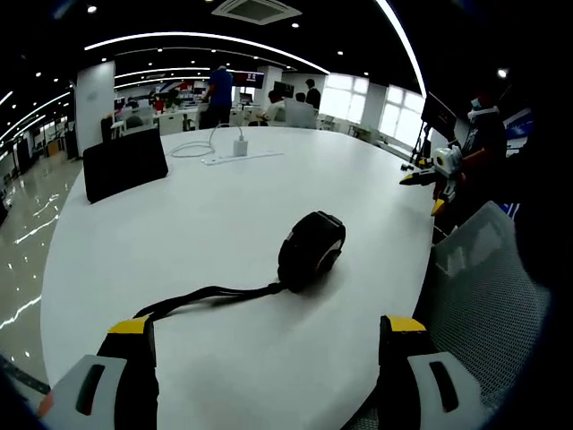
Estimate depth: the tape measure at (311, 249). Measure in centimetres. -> 19.2 cm
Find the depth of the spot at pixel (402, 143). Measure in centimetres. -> 413.9 cm
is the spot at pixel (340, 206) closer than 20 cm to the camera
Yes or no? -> no
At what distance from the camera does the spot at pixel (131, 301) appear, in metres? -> 0.167 m
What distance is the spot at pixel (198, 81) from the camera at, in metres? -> 4.348 m
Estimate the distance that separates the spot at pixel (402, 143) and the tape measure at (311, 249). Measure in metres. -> 5.777 m
